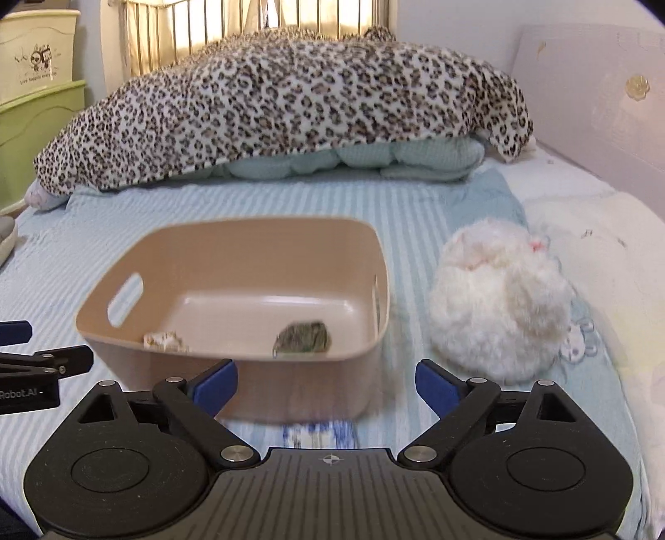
Query: How far from the camera would you say the leopard-print blanket seen at [283, 104] is?
Result: 610 millimeters
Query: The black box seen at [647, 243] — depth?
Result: not in frame
Query: Locate the white plush toy with one point.
Result: [499, 308]
Query: How far away from the viewer does the striped bed sheet seen at [416, 216] sit?
Result: 587 millimeters
